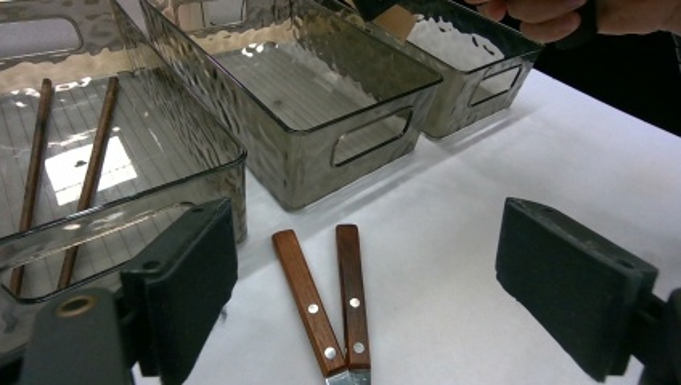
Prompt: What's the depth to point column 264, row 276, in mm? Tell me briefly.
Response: The camera is separated from point column 264, row 276 by 226 millimeters.

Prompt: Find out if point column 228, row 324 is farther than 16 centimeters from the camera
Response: Yes.

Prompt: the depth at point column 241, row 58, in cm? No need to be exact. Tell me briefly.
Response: Along the camera's viewing axis, point column 241, row 58 is 42 centimeters out.

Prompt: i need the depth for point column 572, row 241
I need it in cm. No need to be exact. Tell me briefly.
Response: The distance from the camera to point column 572, row 241 is 7 centimeters.

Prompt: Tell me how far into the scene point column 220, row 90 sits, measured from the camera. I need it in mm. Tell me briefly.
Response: Along the camera's viewing axis, point column 220, row 90 is 267 millimeters out.

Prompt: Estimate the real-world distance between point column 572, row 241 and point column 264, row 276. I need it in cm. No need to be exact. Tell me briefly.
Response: The estimated distance from point column 264, row 276 to point column 572, row 241 is 19 centimeters.

